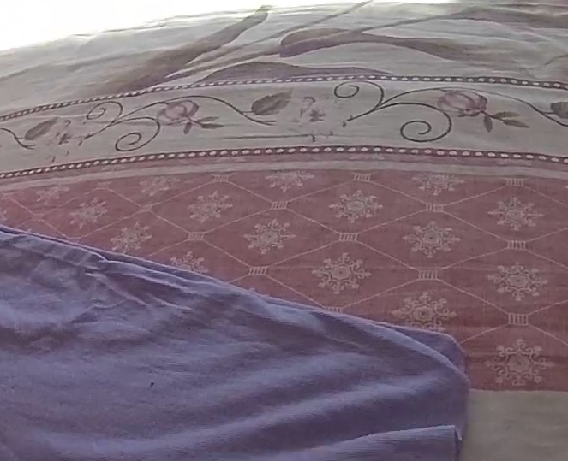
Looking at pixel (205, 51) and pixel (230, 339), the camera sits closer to pixel (230, 339).
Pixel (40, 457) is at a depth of 8.2 inches.
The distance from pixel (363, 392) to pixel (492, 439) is 1.7 inches.
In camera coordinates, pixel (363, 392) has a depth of 7.8 inches.
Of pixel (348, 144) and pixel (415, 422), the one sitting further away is pixel (348, 144).
